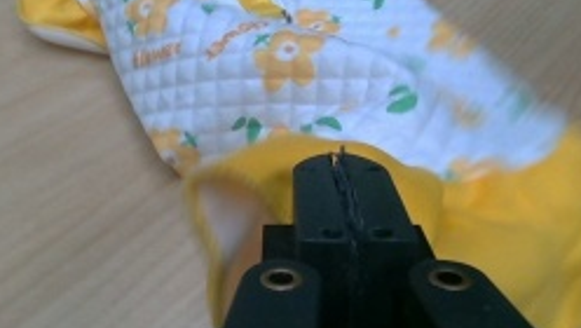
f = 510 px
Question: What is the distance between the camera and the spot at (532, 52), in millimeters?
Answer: Around 304mm.

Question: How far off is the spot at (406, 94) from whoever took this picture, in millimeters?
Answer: Around 200mm.

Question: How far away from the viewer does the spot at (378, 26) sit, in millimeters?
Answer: Around 284mm.

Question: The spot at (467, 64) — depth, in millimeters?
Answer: Around 261mm.

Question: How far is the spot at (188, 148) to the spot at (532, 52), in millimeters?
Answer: Around 213mm.

